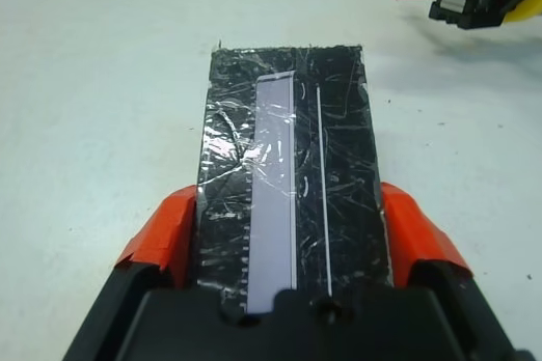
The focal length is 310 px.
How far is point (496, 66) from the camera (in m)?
0.234
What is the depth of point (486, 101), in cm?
20.5
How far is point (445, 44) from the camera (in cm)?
24.6
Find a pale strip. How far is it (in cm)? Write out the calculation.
Position in the image: (275, 176)
Edges: (253, 192), (295, 192)
Size in pixels = 295 - 253 = 42 px
Actual size: about 1.5 cm
Depth = focal length * actual size / size in pixels = 310 * 1.5 / 42 = 11.1 cm
